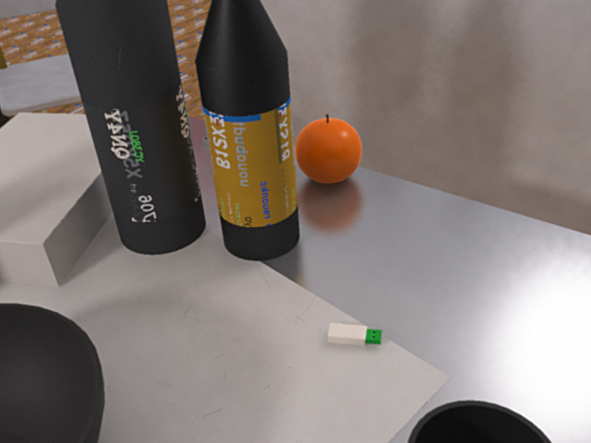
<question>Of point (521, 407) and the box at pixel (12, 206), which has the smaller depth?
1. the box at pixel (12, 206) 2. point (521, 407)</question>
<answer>2. point (521, 407)</answer>
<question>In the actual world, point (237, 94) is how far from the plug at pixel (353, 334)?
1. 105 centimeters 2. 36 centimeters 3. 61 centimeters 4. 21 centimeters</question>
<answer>4. 21 centimeters</answer>
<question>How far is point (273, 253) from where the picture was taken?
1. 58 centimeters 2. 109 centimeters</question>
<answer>1. 58 centimeters</answer>
